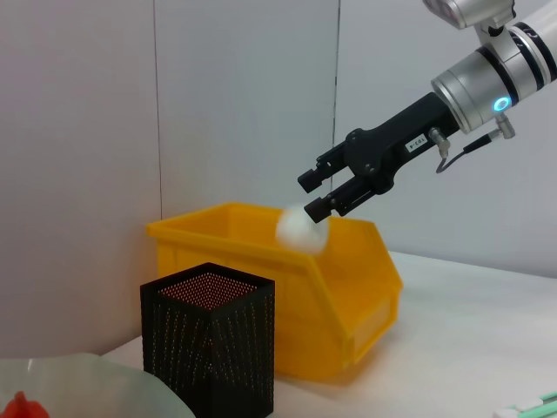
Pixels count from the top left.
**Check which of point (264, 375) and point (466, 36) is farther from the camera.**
Point (466, 36)

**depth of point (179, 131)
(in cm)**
58.0 cm

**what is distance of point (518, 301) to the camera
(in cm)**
66.1 cm

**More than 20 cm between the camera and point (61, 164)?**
Yes

